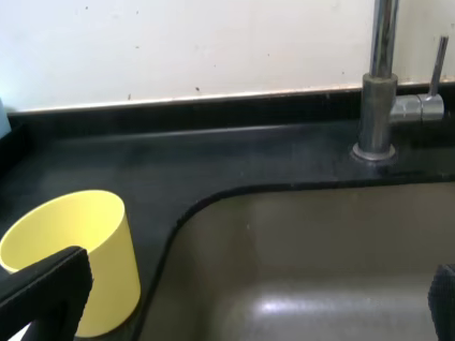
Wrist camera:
Input: How far does the hand have to reach forward to get level with the yellow cup at pixel (114, 277)?
Output: Approximately 4 inches.
Input: What lateral offset do the fingertips have to make up to be aligned with the faucet at pixel (381, 62)?
Output: 5 inches to the right.
Input: please estimate depth for the faucet at pixel (381, 62)
Output: Approximately 15 inches.
Input: What is the two-direction offset between the gripper axis and the yellow cup at pixel (114, 277)?
Output: 4 inches to the left / 4 inches down.
